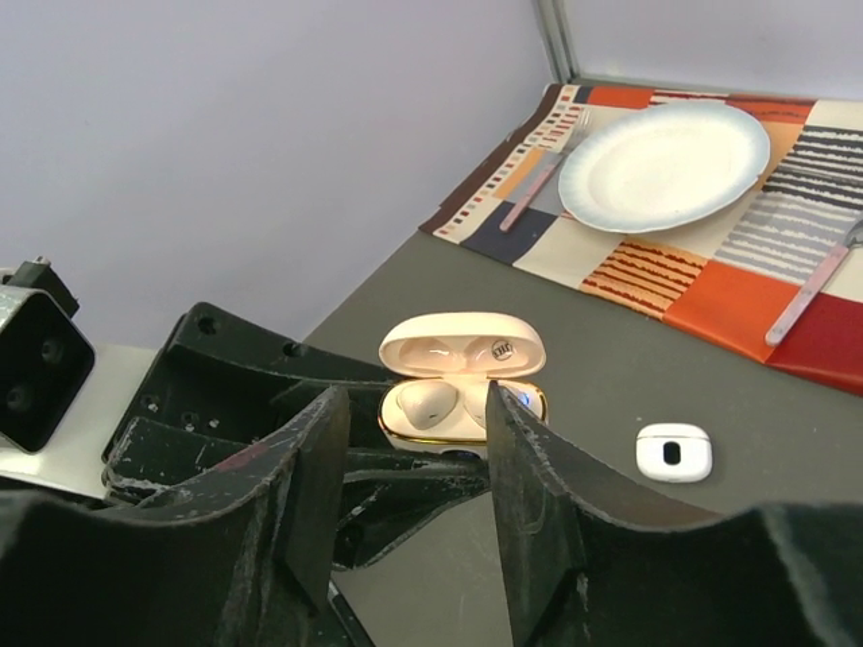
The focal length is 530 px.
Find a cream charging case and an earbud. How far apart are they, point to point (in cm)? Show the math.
Cream charging case: pixel (451, 351), depth ≈ 16.8 cm
Earbud: pixel (426, 403), depth ≈ 16.2 cm
Offset across the image ≈ 1.8 cm
Depth offset = 16.8 − 16.2 = 0.6 cm
Straight-line distance = √(offset across the image² + depth offset²) = √(1.8² + 0.6²) = 1.9 cm
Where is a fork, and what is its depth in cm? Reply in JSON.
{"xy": [583, 121], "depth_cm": 71.5}
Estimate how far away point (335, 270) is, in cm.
72.7
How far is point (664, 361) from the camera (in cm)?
46.8
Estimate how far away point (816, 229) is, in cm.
47.7
